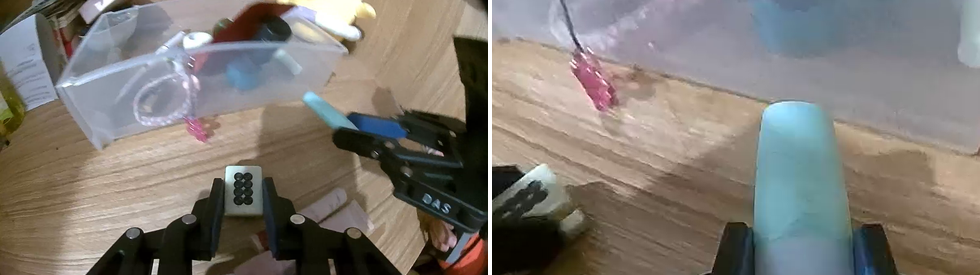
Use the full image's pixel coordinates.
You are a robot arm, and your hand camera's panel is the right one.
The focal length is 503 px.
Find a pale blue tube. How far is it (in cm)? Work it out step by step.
Location: (802, 228)
Edge pixels: (754, 233), (851, 228)
Size in pixels = sqrt((851 - 754)**2 + (233 - 228)**2) = 97 px
Real size ~ 2.3 cm
Distance from the camera = focal length * real size / size in pixels = 503 * 2.3 / 97 = 11.9 cm
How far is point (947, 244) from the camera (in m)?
0.15
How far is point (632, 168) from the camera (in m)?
0.18
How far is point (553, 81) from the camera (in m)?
0.21
